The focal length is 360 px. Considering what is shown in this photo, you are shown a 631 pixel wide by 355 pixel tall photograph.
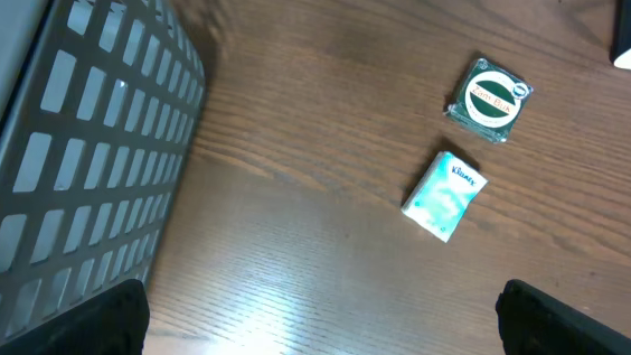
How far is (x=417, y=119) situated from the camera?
38.1 cm

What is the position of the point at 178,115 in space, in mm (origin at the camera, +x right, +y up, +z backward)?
(-120, 54, -318)

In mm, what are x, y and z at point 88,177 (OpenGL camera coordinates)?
(-127, 0, -203)

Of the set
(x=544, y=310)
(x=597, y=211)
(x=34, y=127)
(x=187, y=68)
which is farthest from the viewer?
(x=597, y=211)

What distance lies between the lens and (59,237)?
0.19 meters

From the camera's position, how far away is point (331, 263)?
0.38 meters

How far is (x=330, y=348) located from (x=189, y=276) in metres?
0.17

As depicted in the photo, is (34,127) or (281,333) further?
(281,333)

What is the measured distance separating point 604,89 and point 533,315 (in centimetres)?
41.4

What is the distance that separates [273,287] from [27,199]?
259 millimetres

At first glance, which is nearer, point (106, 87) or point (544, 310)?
point (544, 310)

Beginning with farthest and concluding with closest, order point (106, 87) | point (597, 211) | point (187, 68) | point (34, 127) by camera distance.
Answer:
point (597, 211), point (187, 68), point (106, 87), point (34, 127)

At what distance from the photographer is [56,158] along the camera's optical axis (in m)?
0.17

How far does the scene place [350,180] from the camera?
0.38m

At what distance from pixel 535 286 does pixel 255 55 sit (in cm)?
38.1

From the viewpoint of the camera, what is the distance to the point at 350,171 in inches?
15.02

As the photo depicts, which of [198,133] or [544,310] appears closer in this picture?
[544,310]

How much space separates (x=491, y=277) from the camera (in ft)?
1.23

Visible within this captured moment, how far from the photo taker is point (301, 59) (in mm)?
386

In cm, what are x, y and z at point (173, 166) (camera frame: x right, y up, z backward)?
(-13.4, 1.1, -34.6)

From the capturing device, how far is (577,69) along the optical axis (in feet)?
1.24

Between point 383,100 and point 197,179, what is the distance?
0.21 meters

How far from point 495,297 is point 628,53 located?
278 mm
